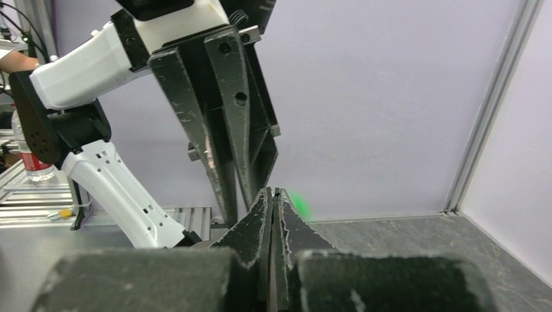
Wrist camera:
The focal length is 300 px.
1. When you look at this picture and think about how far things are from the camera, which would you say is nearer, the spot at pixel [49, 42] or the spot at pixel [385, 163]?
When the spot at pixel [49, 42] and the spot at pixel [385, 163] are compared by distance to the camera, the closer is the spot at pixel [49, 42].
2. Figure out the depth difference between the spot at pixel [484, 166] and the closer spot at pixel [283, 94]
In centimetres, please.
Depth-wise, the spot at pixel [484, 166] exceeds the spot at pixel [283, 94] by 11.6 centimetres.
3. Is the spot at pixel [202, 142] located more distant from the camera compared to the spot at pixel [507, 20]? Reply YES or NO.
NO.
